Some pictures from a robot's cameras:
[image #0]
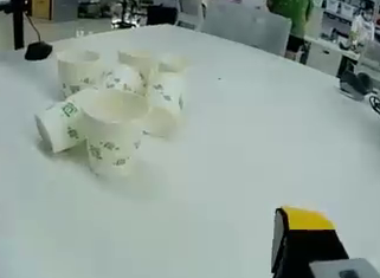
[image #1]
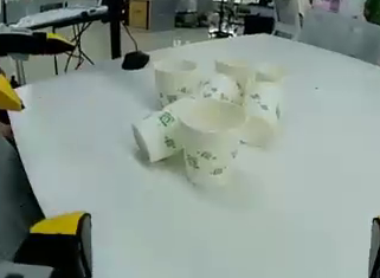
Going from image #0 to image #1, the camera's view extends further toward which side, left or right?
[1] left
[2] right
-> 1
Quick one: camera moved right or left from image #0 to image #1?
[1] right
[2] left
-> 2
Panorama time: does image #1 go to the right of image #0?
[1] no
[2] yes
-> 1
